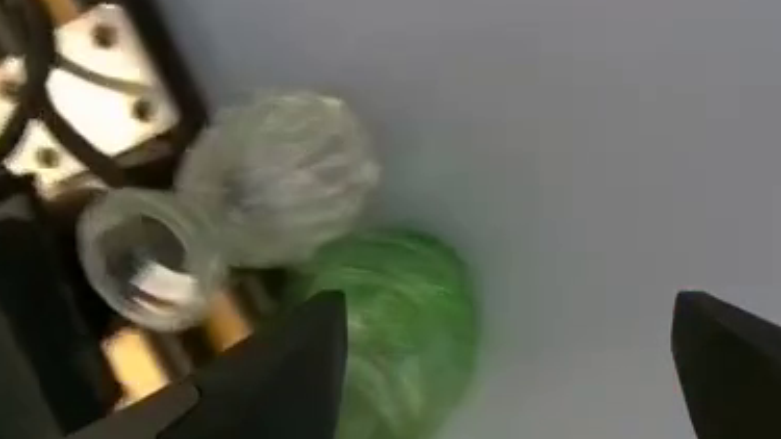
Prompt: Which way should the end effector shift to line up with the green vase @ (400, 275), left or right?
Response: Left

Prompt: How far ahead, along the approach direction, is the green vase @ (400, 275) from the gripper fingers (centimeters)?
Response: 12 cm

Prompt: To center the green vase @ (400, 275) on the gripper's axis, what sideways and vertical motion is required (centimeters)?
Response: 3 cm left, then 5 cm down

